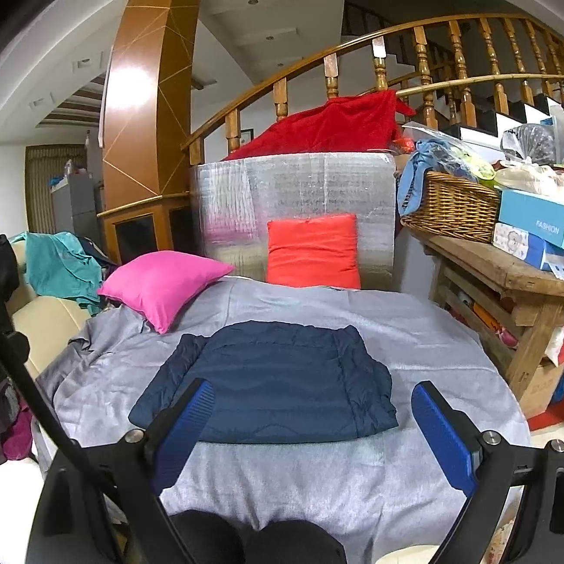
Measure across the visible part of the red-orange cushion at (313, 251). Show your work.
Actual span ≈ 39.0 cm
Edge pixels: (268, 251), (356, 251)
Span in the image = 356 - 268 = 88 px
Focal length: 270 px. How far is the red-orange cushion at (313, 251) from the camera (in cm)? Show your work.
Distance from the camera = focal length × actual span / span in the image = 270 × 39.0 / 88 = 119.7 cm
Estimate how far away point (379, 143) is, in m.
1.002
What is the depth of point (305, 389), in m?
0.448
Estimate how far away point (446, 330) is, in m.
0.725
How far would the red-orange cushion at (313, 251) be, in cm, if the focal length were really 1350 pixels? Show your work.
Distance from the camera = focal length × actual span / span in the image = 1350 × 39.0 / 88 = 598.3 cm
